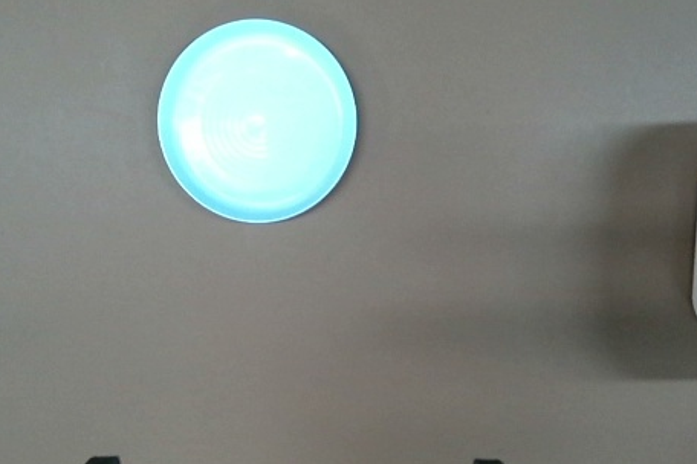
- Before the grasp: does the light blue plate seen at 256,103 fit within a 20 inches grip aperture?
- yes
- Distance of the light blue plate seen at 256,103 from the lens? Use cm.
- 55.9 centimetres
